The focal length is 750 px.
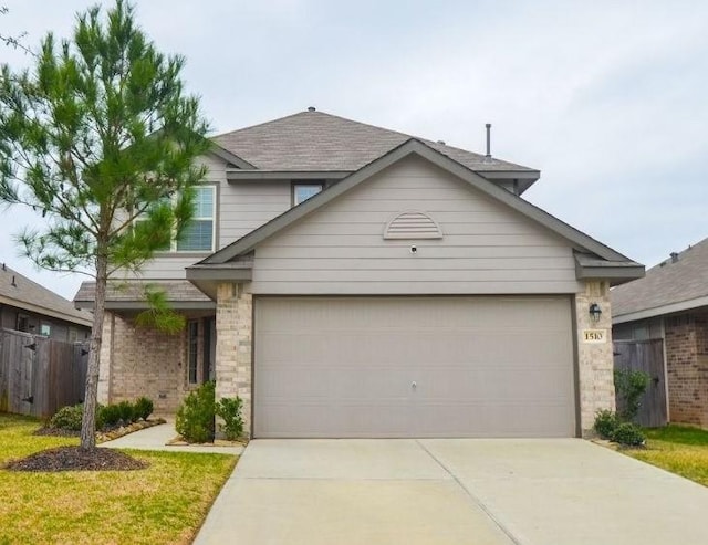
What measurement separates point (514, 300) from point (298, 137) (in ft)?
26.6

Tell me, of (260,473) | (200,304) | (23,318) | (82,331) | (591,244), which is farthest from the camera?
(82,331)

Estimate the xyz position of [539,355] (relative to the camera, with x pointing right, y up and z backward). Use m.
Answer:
(3.07, -1.37, -12.48)

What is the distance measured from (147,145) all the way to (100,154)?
0.66m

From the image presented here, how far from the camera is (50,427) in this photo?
13.1m

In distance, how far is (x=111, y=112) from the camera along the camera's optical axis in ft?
31.1

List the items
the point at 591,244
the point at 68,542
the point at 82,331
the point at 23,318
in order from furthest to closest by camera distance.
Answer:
1. the point at 82,331
2. the point at 23,318
3. the point at 591,244
4. the point at 68,542

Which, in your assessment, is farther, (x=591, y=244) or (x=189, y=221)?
(x=591, y=244)

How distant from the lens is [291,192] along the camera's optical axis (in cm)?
1639

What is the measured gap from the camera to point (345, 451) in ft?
35.6

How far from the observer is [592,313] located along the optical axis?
483 inches

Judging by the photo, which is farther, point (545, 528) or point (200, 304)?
point (200, 304)

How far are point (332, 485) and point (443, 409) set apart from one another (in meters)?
4.46

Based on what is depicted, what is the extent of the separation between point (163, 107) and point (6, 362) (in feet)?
30.3

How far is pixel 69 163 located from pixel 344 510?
574cm

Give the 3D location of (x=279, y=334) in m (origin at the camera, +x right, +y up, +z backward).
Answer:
(-1.24, -1.03, -12.48)

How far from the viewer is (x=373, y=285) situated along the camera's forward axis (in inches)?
488

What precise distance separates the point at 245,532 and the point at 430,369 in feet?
21.4

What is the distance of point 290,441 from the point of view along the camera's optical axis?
39.0ft

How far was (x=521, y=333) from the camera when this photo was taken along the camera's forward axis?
12547 mm

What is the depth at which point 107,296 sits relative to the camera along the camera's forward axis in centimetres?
1559

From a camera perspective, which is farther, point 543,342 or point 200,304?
point 200,304

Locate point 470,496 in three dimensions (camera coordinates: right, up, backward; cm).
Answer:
(119, -229, -768)
